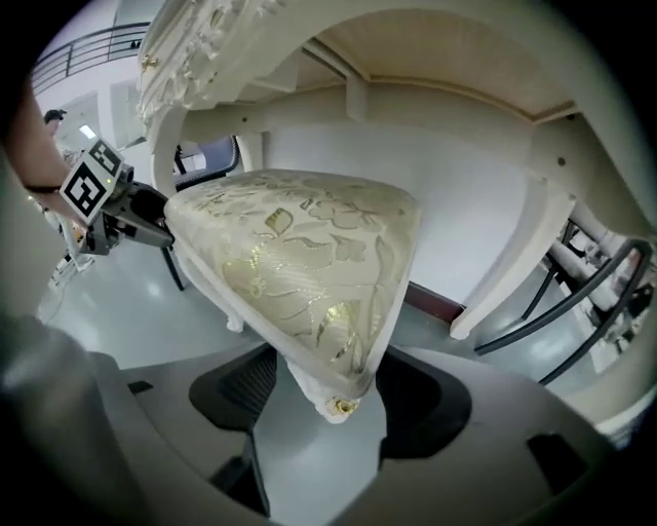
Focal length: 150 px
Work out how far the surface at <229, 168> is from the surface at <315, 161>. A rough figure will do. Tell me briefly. Somewhere around 379 mm.
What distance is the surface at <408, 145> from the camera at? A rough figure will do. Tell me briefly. 319 mm from the camera.
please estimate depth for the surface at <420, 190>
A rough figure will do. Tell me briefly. That's 377 mm.
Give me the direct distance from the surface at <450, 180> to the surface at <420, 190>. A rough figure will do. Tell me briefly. Best guess: 86 mm.
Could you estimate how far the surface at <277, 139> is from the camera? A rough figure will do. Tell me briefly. Roughly 491 mm.
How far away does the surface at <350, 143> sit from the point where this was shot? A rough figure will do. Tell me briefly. I'd estimate 395 mm.
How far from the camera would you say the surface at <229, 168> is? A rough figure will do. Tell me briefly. Somewhere near 536 mm.
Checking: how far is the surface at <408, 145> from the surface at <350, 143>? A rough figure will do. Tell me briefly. I get 169 mm.
